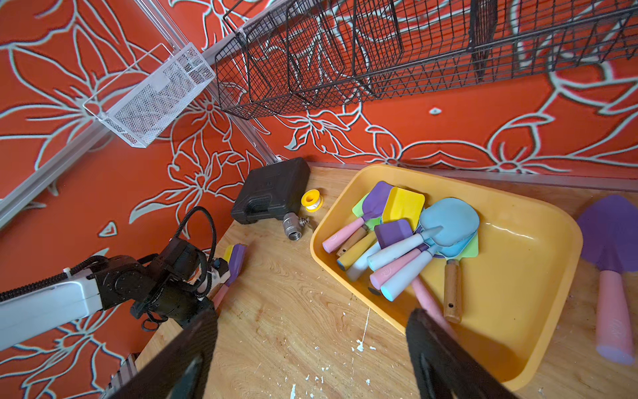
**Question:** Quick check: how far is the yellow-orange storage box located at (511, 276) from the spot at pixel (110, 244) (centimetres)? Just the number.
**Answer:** 87.2

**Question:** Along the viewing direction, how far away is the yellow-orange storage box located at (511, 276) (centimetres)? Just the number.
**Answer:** 33.5

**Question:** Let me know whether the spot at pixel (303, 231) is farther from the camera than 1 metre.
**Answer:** nope

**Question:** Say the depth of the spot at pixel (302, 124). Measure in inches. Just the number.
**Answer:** 26.7

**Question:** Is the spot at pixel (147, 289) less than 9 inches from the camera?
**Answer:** nope

